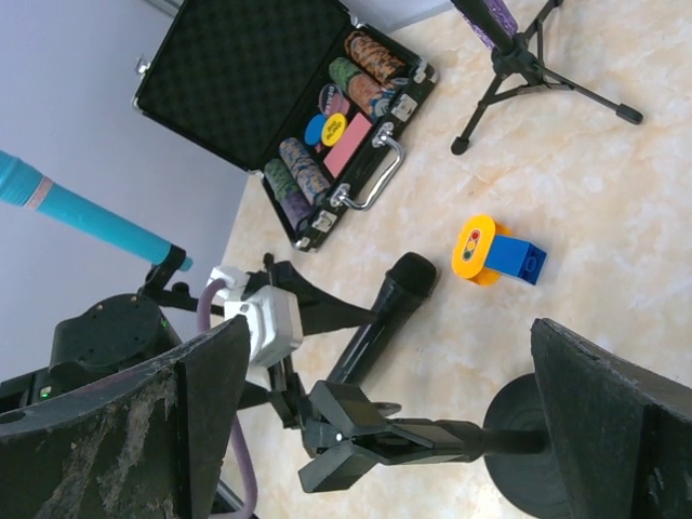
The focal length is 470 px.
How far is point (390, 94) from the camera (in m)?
0.589
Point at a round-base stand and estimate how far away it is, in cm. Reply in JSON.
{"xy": [524, 475], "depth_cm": 36.6}
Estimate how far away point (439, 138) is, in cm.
55.9
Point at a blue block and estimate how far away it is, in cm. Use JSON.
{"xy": [515, 256], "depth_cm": 40.4}
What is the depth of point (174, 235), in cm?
86.3
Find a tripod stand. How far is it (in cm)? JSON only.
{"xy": [515, 60], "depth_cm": 42.0}
